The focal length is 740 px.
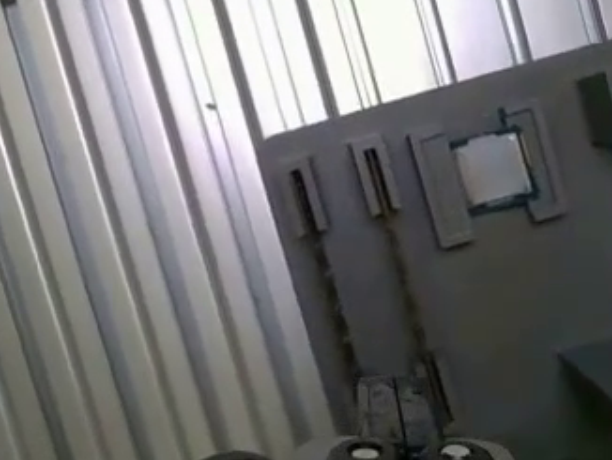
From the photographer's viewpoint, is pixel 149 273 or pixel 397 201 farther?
pixel 149 273

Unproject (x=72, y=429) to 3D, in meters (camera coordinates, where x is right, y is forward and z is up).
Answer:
(-0.119, 0.386, -0.101)

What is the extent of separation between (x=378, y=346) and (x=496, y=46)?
0.16 metres

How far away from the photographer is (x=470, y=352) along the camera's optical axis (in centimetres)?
36.9

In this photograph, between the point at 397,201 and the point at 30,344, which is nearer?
the point at 397,201

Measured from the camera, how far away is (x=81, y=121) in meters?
0.37

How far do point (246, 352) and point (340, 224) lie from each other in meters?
0.08

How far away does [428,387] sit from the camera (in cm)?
36.1

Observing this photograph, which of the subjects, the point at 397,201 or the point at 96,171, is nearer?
the point at 397,201

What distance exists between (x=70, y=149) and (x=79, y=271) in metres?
0.06

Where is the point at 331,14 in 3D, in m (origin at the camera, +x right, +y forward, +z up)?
(0.013, 0.364, 0.107)

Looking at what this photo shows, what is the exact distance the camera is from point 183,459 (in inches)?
15.11

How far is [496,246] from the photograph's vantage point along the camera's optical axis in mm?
364

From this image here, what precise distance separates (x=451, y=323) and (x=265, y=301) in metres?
0.09

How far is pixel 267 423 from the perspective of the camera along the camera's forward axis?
1.256 feet

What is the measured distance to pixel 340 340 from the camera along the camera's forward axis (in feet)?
1.22

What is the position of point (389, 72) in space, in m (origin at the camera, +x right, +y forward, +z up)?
(0.042, 0.365, 0.078)

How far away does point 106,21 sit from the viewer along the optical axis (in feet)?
1.21

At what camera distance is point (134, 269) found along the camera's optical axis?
0.38 meters

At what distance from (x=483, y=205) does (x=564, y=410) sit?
0.367ft
